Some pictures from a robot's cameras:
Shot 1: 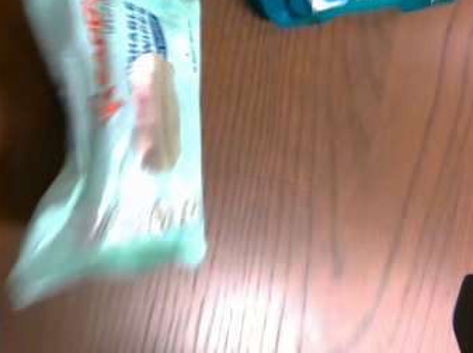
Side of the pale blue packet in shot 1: left.
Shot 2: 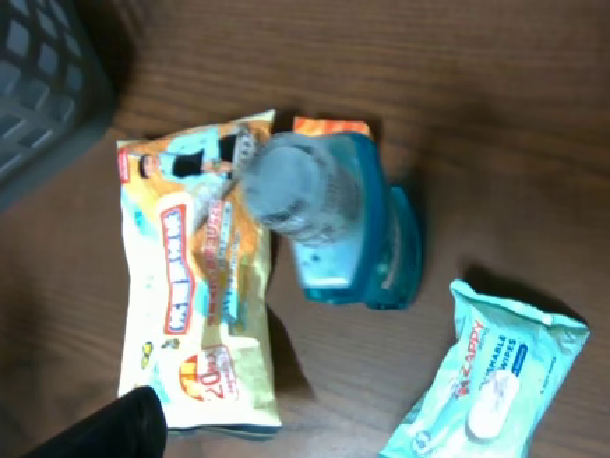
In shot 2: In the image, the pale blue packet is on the right.
